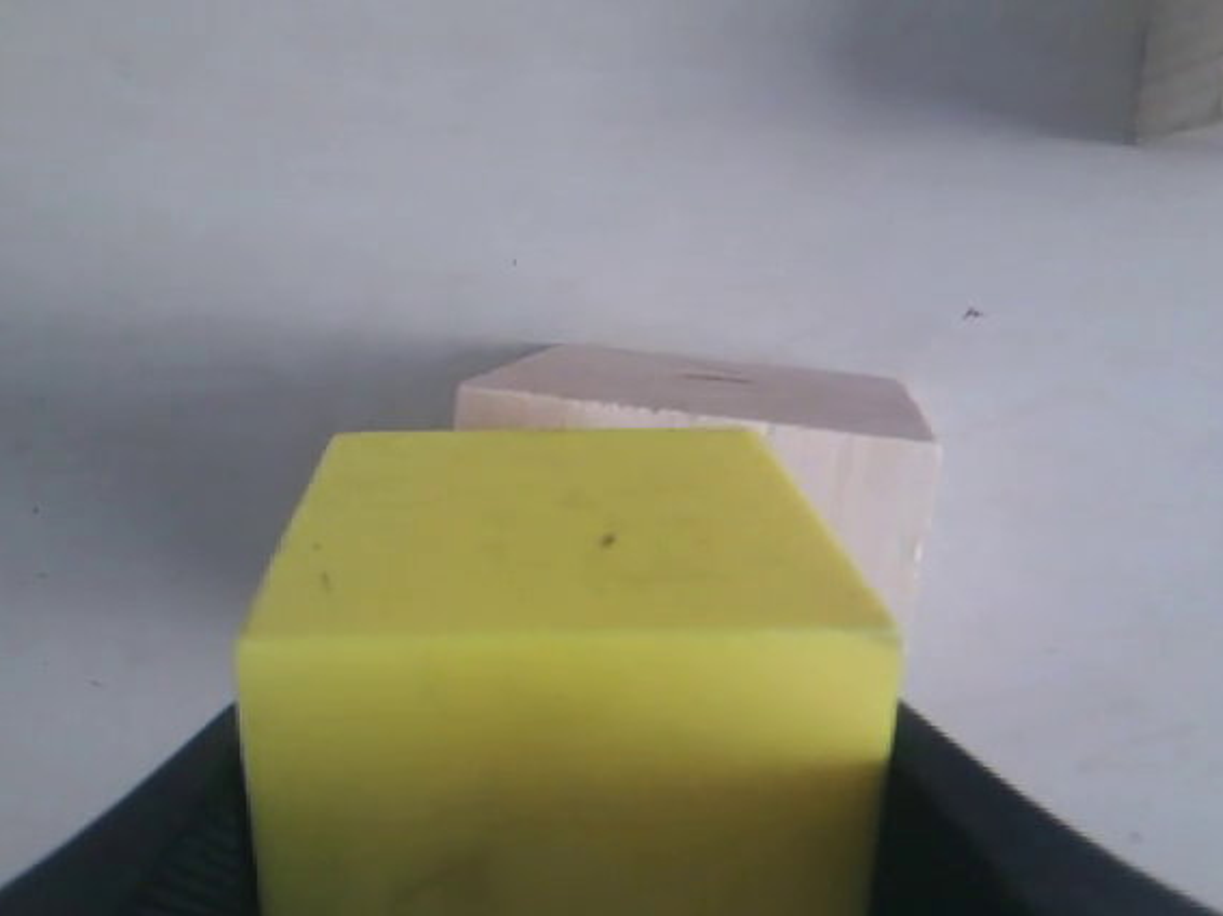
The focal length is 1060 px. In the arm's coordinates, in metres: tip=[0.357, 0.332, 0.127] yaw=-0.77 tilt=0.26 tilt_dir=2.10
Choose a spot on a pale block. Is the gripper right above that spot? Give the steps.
Pale block: at (1191, 78)
Going straight down, the gripper lands at: (560, 775)
Gap right in the image ≈ 0.084 m
Gap up in the image ≈ 0.083 m
Image right, in the arm's axes = (cos(yaw), sin(yaw)) = (cos(-0.77), sin(-0.77)) = (0.718, -0.696)
Image up, in the arm's axes = (-sin(yaw), cos(yaw)) = (0.696, 0.718)
Move = gap right × image right + gap up × image up = 0.084 × (0.718, -0.696) + 0.083 × (0.696, 0.718) = (0.118, 0.001) m
Target = tip + move = (0.357, 0.332) + (0.118, 0.001) = (0.475, 0.333) m
Length of the move = √(0.118² + 0.001²) = 0.118 m
Lined up (within 0.02 m)? 0.118 ≥ 0.02, so no
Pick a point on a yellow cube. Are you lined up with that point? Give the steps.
Yellow cube: at (565, 735)
Going straight down, the gripper lands at: (560, 775)
Gap right in the image ≈ 0.005 m
Gap up in the image ≈ 0.020 m
Image right, in the arm's axes = (cos(yaw), sin(yaw)) = (cos(-0.77), sin(-0.77)) = (0.718, -0.696)
Image up, in the arm's axes = (-sin(yaw), cos(yaw)) = (0.696, 0.718)
Move = gap right × image right + gap up × image up = 0.005 × (0.718, -0.696) + 0.020 × (0.696, 0.718) = (0.018, 0.011) m
Target = tip + move = (0.357, 0.332) + (0.018, 0.011) = (0.375, 0.343) m
Length of the move = √(0.018² + 0.011²) = 0.021 m
Lined up (within 0.02 m)? 0.021 ≥ 0.02, so no
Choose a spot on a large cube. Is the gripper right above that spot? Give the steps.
Large cube: at (813, 433)
Going straight down, the gripper lands at: (560, 775)
Gap right in the image ≈ 0.025 m
Gap up in the image ≈ 0.026 m
Image right, in the arm's axes = (cos(yaw), sin(yaw)) = (cos(-0.77), sin(-0.77)) = (0.718, -0.696)
Image up, in the arm's axes = (-sin(yaw), cos(yaw)) = (0.696, 0.718)
Move = gap right × image right + gap up × image up = 0.025 × (0.718, -0.696) + 0.026 × (0.696, 0.718) = (0.036, 0.001) m
Target = tip + move = (0.357, 0.332) + (0.036, 0.001) = (0.393, 0.333) m
Length of the move = √(0.036² + 0.001²) = 0.036 m
Lined up (within 0.02 m)? 0.036 ≥ 0.02, so no
